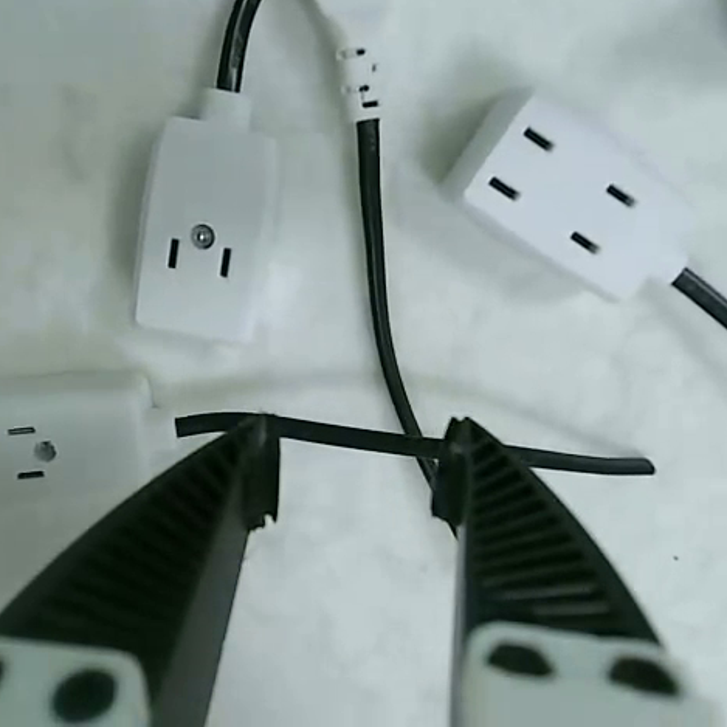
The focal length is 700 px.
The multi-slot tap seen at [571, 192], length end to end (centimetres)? Roughly 5.7 cm.
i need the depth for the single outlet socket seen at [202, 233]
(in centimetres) About 16.0 cm.
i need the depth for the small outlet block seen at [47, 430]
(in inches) Roughly 6.9 in.
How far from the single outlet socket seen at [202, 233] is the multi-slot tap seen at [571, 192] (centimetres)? Looks like 8.1 cm.
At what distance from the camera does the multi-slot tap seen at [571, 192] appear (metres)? 0.152 m.
